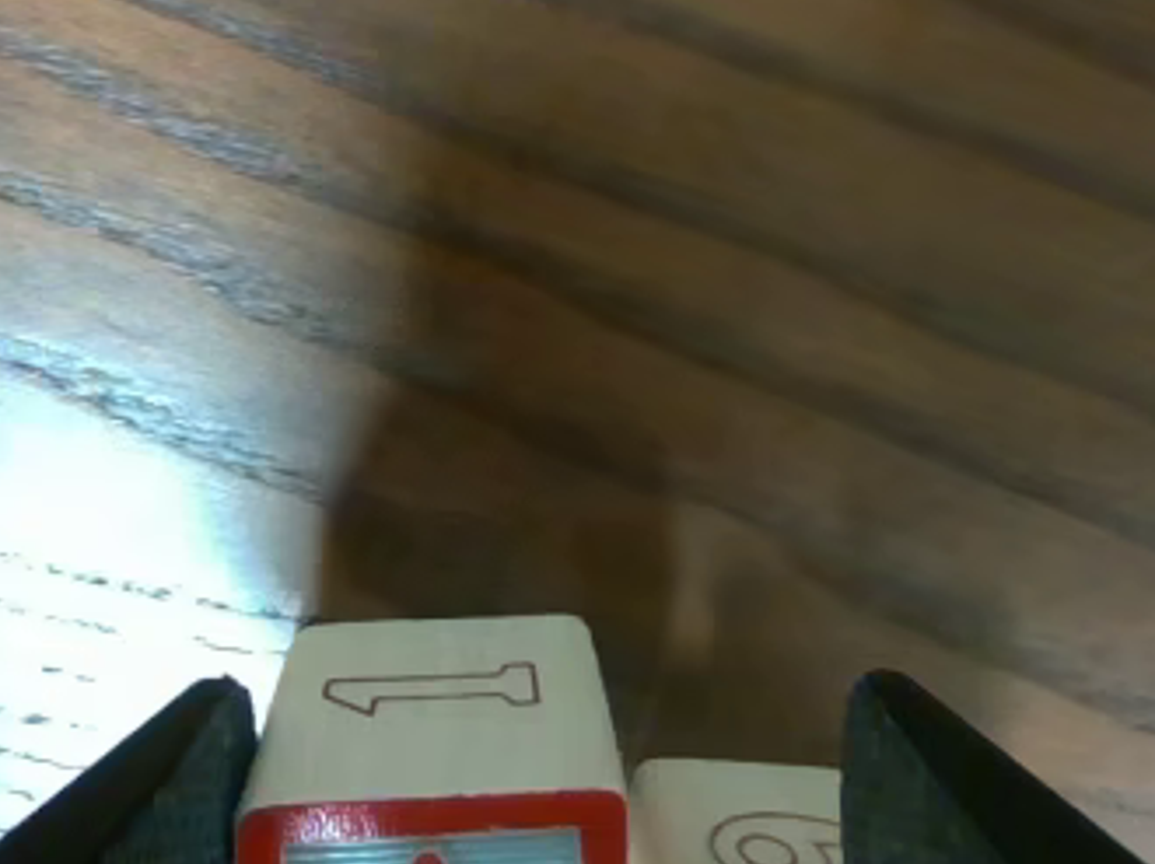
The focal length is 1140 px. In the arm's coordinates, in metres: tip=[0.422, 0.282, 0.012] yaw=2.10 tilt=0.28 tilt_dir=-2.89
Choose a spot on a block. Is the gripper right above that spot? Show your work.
Block: pixel (432, 837)
Going straight down, the gripper lands at: (533, 765)
Gap right in the picture ≈ -0.008 m
Gap up in the picture ≈ 0.000 m
Picture right, in the arm's axes = (cos(yaw), sin(yaw)) = (cos(2.10), sin(2.10)) = (-0.505, 0.863)
Picture up, in the arm's axes = (-sin(yaw), cos(yaw)) = (-0.863, -0.505)
Move = gap right · picture right + gap up · picture up = -0.008 · (-0.505, 0.863) + 0.000 · (-0.863, -0.505) = (0.004, -0.007) m
New position = tip + move = (0.422, 0.282) + (0.004, -0.007) = (0.426, 0.275) m
Length of the move = √(0.004² + (-0.007)²) = 0.008 m
Lined up (within 0.02 m)? 0.008 < 0.02, so yes
